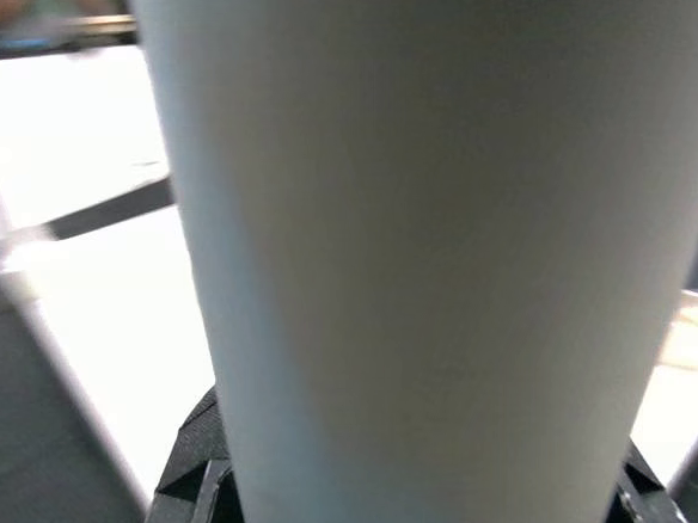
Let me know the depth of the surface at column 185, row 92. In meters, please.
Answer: ~0.043 m.
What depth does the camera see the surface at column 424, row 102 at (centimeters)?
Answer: ~3.9 cm.
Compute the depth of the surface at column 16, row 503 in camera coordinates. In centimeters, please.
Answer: ~26.1 cm.
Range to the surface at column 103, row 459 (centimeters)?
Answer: ~28.5 cm.
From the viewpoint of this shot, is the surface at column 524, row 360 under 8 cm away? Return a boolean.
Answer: True
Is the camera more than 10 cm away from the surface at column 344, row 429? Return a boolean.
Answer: False
